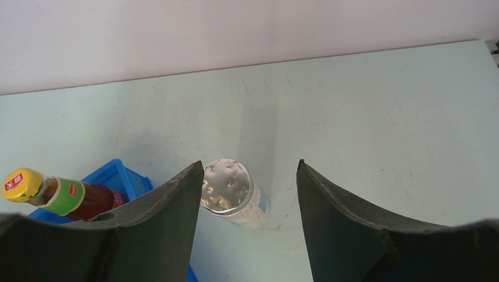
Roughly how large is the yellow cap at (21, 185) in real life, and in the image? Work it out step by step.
Real size ~ 3.3 cm
Edge pixels: (6, 178), (37, 192)
Apparent size = sqrt((37 - 6)**2 + (192 - 178)**2) = 34 px
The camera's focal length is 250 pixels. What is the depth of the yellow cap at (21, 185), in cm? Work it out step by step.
Distance = focal length * real size / apparent size = 250 * 3.3 / 34 = 24.3 cm
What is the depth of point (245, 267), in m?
0.356
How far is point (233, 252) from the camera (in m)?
0.366
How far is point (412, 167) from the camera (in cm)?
37.1
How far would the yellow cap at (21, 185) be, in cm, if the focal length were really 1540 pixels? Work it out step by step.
Distance = focal length * real size / apparent size = 1540 * 3.3 / 34 = 149.5 cm
